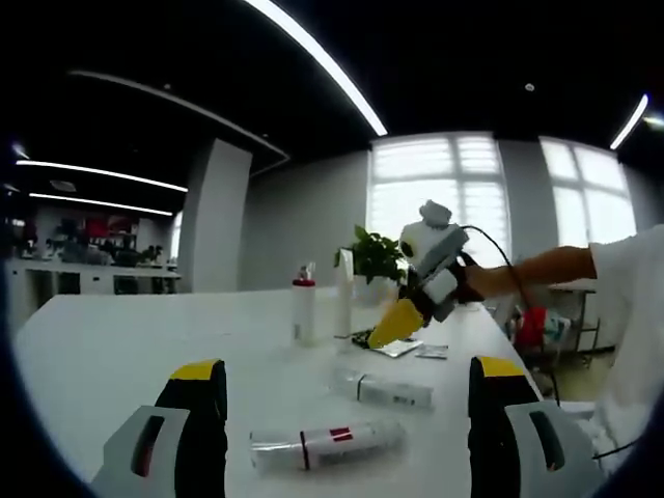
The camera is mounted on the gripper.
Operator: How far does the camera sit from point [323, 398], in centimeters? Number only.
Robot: 22.1
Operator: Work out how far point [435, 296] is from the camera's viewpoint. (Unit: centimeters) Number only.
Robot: 18.8
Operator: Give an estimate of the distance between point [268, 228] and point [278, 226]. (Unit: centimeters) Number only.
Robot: 24.2
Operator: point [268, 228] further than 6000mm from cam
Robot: No
